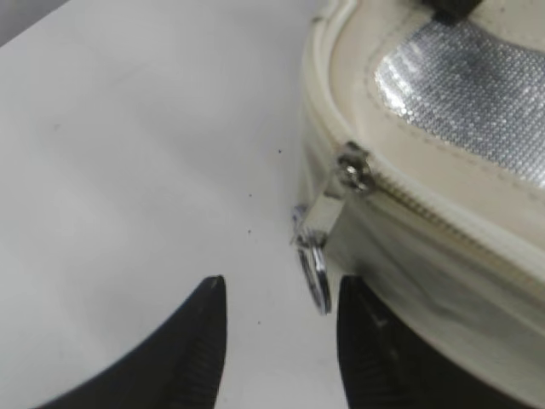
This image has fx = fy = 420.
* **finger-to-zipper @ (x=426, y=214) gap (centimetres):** 5.4
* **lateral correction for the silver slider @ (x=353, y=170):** right
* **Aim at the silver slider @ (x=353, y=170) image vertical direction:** up
